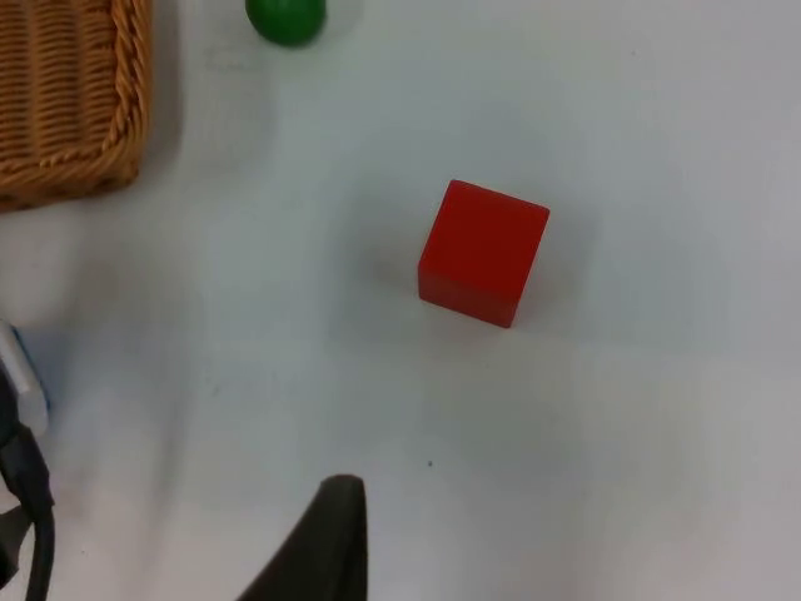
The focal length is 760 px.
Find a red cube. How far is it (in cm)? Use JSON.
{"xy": [481, 251], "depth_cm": 34.4}
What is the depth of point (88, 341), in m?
0.390
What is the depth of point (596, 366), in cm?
37.6
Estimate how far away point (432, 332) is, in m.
0.384
